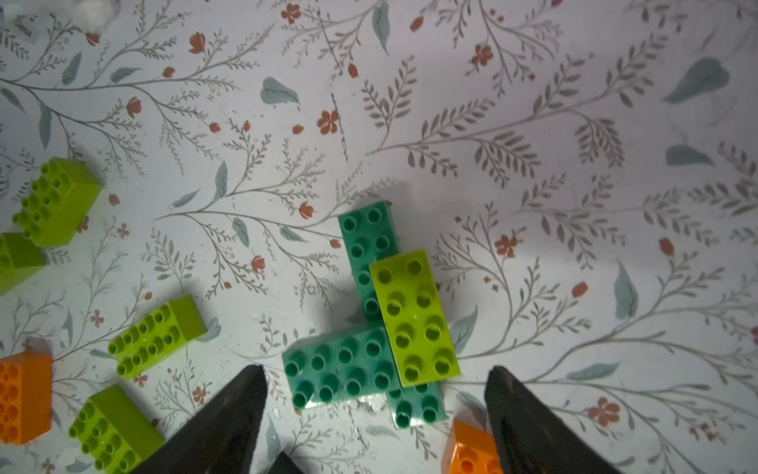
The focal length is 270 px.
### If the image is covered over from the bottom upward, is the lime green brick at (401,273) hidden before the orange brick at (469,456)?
no

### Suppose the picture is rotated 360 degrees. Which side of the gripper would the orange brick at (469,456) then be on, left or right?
right

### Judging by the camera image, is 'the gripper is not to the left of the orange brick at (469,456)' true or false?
false

